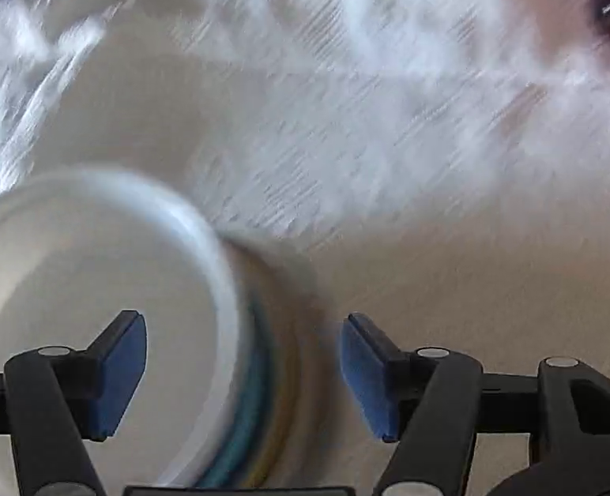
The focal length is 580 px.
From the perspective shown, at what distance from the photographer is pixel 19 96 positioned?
39.4 centimetres

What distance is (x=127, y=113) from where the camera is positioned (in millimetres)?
389

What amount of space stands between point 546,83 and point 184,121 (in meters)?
0.241

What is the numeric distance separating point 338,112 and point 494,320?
0.165m

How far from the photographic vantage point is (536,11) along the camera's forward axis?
34.3 cm

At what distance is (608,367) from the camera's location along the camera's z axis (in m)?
0.253

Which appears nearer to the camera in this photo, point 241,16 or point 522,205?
point 522,205

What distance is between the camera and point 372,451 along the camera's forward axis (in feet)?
0.880

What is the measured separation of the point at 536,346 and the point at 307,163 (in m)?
0.174

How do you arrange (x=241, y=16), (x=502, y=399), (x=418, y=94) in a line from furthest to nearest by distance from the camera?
(x=241, y=16) → (x=418, y=94) → (x=502, y=399)

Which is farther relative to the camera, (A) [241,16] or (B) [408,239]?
(A) [241,16]

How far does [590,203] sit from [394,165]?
116mm

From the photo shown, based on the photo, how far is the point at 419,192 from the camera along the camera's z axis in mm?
327

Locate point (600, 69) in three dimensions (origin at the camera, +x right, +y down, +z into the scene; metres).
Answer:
(0.189, -0.106, 0.325)

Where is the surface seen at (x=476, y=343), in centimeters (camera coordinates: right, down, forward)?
(8.5, 4.8, 28.0)

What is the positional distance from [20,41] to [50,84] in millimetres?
72

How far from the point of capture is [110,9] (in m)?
0.398

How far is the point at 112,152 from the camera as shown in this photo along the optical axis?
0.383 meters

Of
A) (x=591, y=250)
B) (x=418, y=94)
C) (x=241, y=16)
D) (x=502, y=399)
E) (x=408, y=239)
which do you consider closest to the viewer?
(x=502, y=399)

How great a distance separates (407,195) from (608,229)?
115 millimetres

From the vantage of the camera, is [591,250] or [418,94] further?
[418,94]

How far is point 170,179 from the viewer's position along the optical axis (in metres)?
0.379

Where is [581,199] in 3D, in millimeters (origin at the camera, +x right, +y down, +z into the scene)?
(152, -23, 295)
